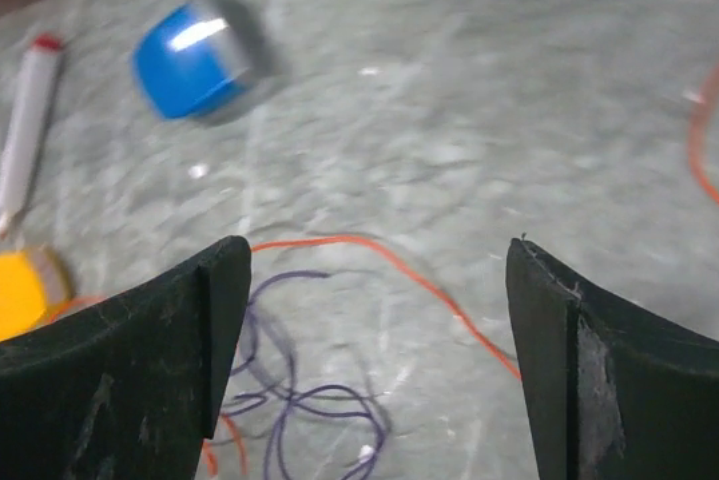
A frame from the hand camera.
### If this photo were cropped to just its right half, would most of the yellow block seen at (16, 285) survive the crop?
no

### With the least rotation, the arm should get the yellow block seen at (16, 285) off the edge of the image. Should the camera yaw left or right?
right

